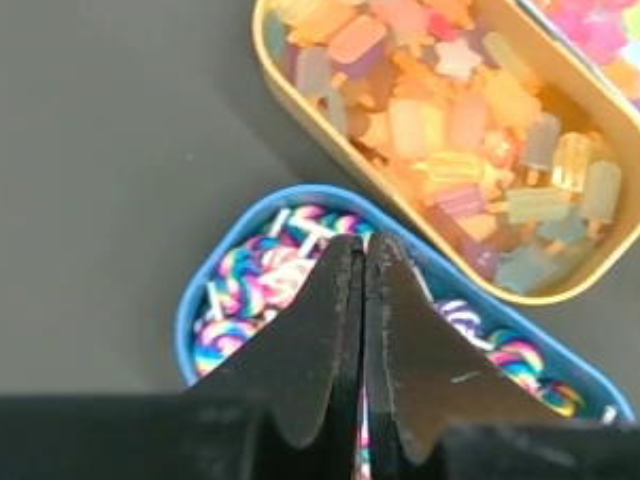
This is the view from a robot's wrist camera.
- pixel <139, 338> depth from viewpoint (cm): 37.4
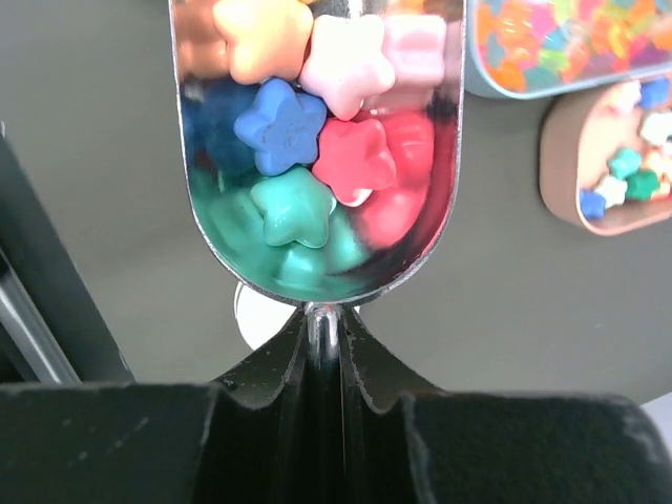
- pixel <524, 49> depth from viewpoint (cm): 25.2
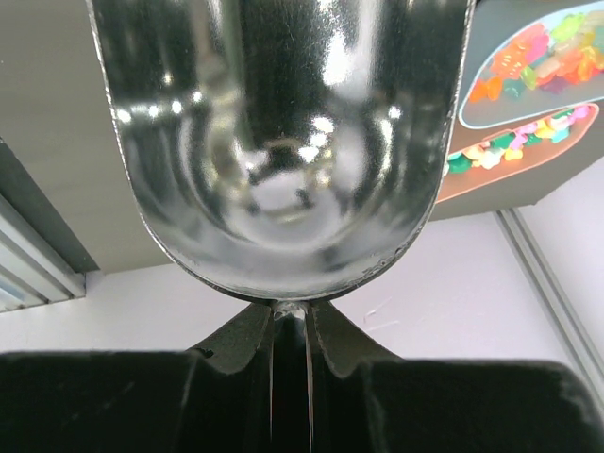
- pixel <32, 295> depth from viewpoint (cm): 45.8
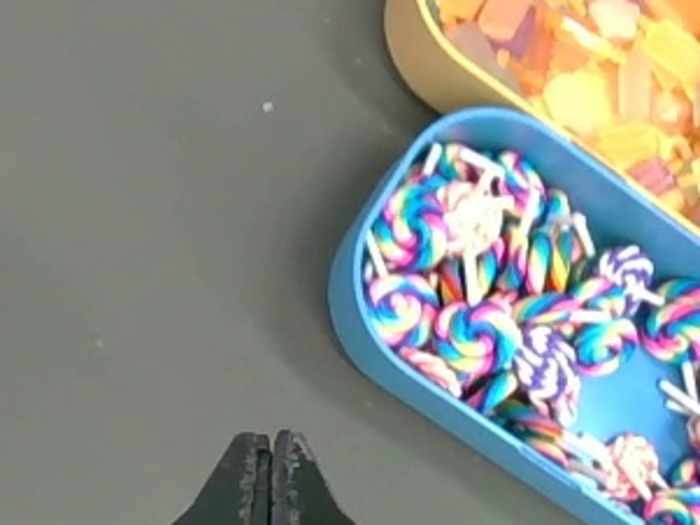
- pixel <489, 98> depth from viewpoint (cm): 33.0
